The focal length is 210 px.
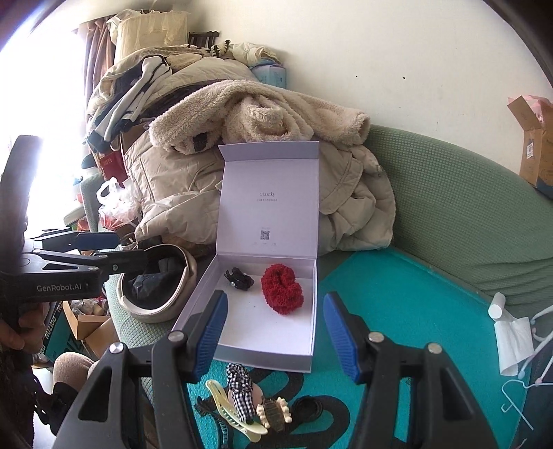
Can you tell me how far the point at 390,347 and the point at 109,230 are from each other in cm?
66.2

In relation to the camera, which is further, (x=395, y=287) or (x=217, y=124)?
(x=217, y=124)

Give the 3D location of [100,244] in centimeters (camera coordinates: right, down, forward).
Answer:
(-18.6, 0.5, 17.1)

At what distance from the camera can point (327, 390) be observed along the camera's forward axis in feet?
0.847

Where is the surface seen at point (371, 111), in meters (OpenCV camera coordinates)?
(0.337, -0.443, 0.585)

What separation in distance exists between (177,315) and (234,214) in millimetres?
255

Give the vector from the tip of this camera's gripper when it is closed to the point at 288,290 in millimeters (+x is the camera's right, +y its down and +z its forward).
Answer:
(23, 57, 248)

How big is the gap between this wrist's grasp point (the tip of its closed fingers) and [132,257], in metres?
0.125

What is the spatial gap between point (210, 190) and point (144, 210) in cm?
20.5

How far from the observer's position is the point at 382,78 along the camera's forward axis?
1.621ft

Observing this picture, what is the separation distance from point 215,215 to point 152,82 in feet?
1.883

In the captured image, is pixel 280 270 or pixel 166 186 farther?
pixel 166 186

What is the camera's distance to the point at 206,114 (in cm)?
41.2

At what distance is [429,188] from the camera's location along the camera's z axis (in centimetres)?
44.2

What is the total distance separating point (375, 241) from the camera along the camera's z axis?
509 millimetres

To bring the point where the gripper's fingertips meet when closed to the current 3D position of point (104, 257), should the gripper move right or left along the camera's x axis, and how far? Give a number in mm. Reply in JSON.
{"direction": "left", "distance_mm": 128}

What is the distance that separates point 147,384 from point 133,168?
0.567 m

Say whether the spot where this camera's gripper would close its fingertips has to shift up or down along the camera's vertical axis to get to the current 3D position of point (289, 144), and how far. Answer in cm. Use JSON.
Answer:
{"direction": "up", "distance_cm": 23.9}

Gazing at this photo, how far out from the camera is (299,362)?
0.270 meters

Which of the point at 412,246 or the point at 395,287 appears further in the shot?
the point at 412,246

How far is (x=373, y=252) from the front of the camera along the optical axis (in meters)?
0.535

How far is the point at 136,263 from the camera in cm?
15.5

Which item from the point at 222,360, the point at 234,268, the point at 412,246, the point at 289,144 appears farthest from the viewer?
the point at 412,246

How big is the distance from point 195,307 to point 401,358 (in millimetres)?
377

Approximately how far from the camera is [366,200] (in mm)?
506

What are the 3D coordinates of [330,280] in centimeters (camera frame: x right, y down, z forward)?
(12.5, 9.4, 46.0)

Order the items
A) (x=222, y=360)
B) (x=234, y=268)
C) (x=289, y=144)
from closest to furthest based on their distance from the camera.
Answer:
1. (x=222, y=360)
2. (x=289, y=144)
3. (x=234, y=268)
